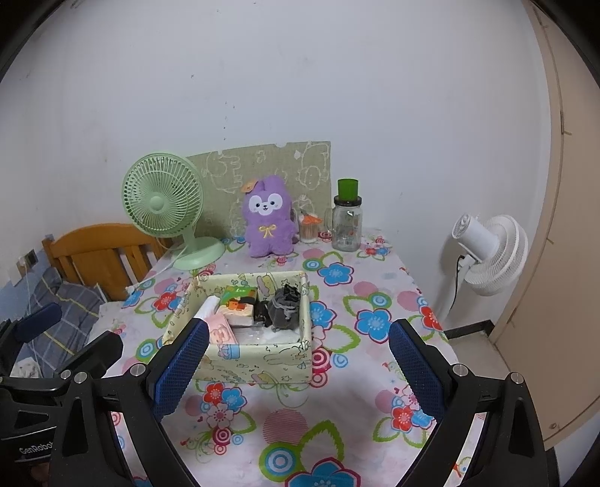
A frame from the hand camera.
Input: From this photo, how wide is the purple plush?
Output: 0.123 m
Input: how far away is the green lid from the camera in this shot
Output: 0.535 m
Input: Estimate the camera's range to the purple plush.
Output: 0.594 m
